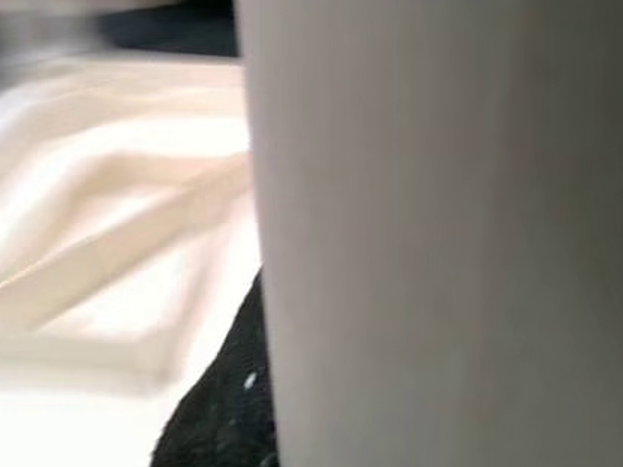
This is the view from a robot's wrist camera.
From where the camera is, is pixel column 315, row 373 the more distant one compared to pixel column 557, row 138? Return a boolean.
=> True
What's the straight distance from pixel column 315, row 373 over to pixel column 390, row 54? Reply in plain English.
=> It's about 1.4 inches.
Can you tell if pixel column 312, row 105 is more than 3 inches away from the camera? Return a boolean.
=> False
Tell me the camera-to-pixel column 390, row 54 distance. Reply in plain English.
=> I'd estimate 1.8 inches.
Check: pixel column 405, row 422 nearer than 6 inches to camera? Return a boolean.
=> True
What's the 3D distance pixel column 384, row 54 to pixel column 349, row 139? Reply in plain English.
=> 0.3 inches or so.
